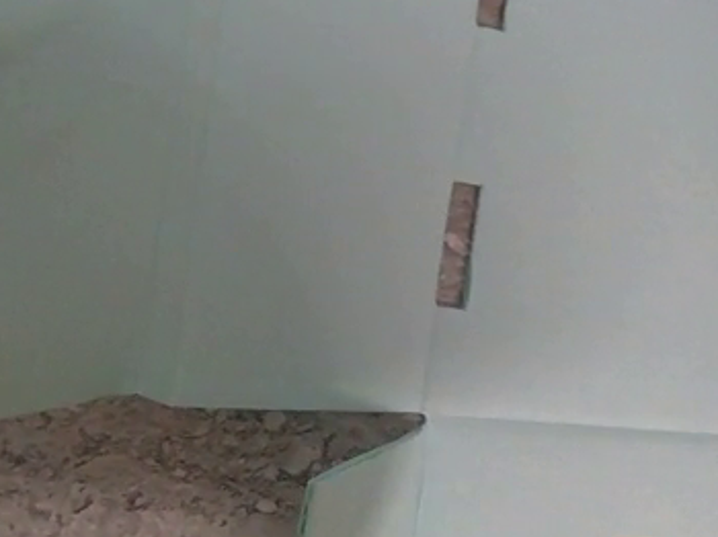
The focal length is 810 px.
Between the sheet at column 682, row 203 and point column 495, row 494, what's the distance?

2.4 inches

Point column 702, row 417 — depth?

5.7 inches

